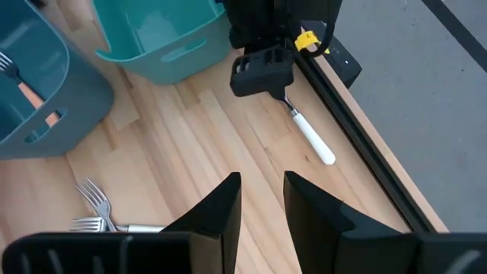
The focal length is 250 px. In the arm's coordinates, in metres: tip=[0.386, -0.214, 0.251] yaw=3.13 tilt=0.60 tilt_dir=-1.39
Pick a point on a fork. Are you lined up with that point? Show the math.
Fork: pixel (312, 141)
Going straight down, the gripper lands at: (271, 190)
Offset right in the picture ≈ 0.059 m
Offset up in the picture ≈ 0.069 m
Picture right, in the arm's axes = (cos(yaw), sin(yaw)) = (cos(3.13), sin(3.13)) = (-1.000, 0.012)
Picture up, in the arm's axes = (-sin(yaw), cos(yaw)) = (-0.012, -1.000)
Move = offset right × picture right + offset up × picture up = 0.059 × (-1.000, 0.012) + 0.069 × (-0.012, -1.000) = (-0.060, -0.068) m
Target = tip + move = (0.386, -0.214) + (-0.060, -0.068) = (0.326, -0.282) m
Length of the move = √((-0.060)² + (-0.068)²) = 0.091 m
Lined up (within 0.02 m)? 0.091 ≥ 0.02, so no
